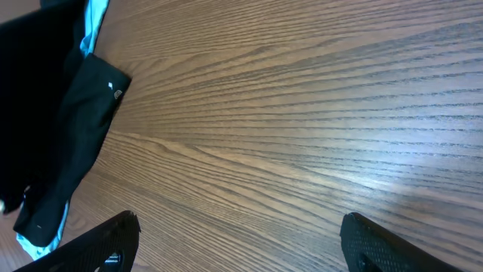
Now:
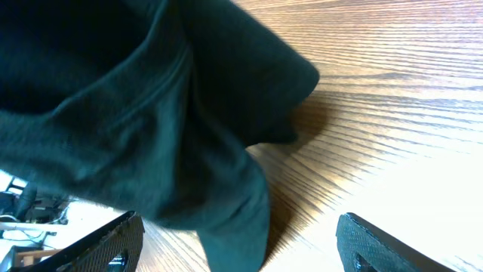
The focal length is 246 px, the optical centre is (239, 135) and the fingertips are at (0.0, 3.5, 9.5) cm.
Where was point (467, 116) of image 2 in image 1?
[322, 69]
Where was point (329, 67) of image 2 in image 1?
[211, 56]
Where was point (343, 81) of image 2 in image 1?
[225, 66]
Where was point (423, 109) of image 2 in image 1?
[291, 73]
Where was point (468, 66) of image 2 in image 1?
[312, 26]
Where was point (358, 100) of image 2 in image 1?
[241, 80]
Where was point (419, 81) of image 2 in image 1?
[282, 49]
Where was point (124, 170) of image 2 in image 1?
out of view
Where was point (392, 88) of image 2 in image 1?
[264, 60]
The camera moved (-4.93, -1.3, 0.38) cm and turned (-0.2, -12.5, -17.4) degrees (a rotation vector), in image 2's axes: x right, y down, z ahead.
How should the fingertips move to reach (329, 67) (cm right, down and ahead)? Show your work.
Same point in image 1: (211, 56)
Lens distortion: small
Corrected for the turn = (211, 56) rotated by (0.2, 12.5, 17.4) degrees = (289, 58)
Shift in x = 289 - 329 = -40 px
Pixels from centre = 289 - 239 = 50 px
Depth = (focal length * move right - pixels from centre * move ahead) / shift = (246 * (-4.93) - 50 * 0.38) / (-40) = (-1212.78 - 19) / (-40) = -1231.78 / (-40) = 30.8 cm
Right of the camera = (x - centre x) * depth / focal length = (329 - 239) * 30.8 / 246 = 11.3 cm
Down from the camera = (y - centre y) * depth / focal length = (67 - 135) * 30.8 / 246 = -8.5 cm
From the fingertips = (right, down, depth) - fingertips = (11.3, -8.5, 30.8) - (0.0, 3.5, 9.5) = (11.3, -12.0, 21.3) cm
Between the fingers? no
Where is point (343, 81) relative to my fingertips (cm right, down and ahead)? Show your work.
Same point in image 1: (225, 66)
Lens distortion: small
Corrected for the turn = (225, 66) rotated by (0.2, 12.5, 17.4) degrees = (300, 71)
Shift in x = 300 - 343 = -43 px
Pixels from centre = 300 - 239 = 61 px
Depth = (focal length * move right - pixels from centre * move ahead) / shift = (246 * (-4.93) - 61 * 0.38) / (-43) = (-1212.78 - 23.18) / (-43) = -1235.96 / (-43) = 28.7 cm
Right of the camera = (x - centre x) * depth / focal length = (343 - 239) * 28.7 / 246 = 12.1 cm
Down from the camera = (y - centre y) * depth / focal length = (81 - 135) * 28.7 / 246 = -6.3 cm
From the fingertips = (right, down, depth) - fingertips = (12.1, -6.3, 28.7) - (0.0, 3.5, 9.5) = (12.1, -9.8, 19.2) cm
Between the fingers? no
